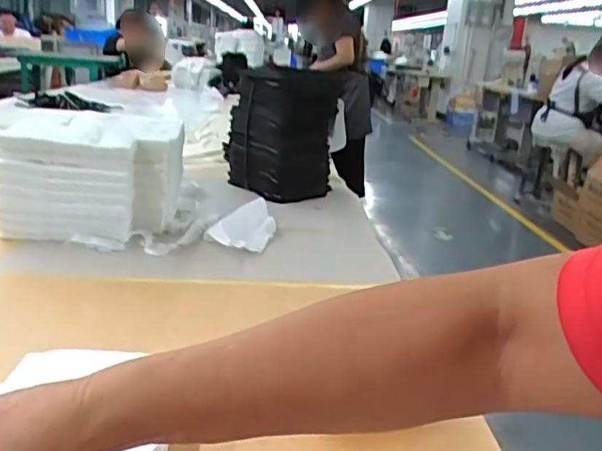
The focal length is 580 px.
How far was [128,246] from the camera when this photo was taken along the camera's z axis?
2.596 ft

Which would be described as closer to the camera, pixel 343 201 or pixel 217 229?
pixel 217 229

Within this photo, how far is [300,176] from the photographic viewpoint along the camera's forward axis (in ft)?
3.44

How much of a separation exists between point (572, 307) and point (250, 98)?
83.0cm

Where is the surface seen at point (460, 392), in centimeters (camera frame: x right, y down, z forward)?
(8.7, 9.1, 31.7)

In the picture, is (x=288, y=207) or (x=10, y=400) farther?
(x=288, y=207)

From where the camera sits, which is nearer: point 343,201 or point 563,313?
point 563,313

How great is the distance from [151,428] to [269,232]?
0.59 meters

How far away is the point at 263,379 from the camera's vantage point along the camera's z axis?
11.48 inches

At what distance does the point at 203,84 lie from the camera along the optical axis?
2.66 metres

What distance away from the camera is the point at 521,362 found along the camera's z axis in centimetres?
30.5

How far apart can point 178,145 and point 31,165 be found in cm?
20.5

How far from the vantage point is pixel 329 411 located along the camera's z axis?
304 millimetres

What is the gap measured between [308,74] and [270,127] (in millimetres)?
153

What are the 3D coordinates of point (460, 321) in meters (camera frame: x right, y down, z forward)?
(0.084, 0.051, 0.307)

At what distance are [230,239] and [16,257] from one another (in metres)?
0.29

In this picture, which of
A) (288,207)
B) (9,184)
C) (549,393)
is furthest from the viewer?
(288,207)

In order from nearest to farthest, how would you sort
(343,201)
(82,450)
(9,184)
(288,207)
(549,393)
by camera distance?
(82,450), (549,393), (9,184), (288,207), (343,201)

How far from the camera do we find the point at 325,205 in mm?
1065

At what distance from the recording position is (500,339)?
1.017ft

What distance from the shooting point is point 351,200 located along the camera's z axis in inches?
45.89

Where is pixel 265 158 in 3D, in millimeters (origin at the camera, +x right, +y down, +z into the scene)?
(-65, -122, 1047)

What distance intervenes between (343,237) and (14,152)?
1.644 ft
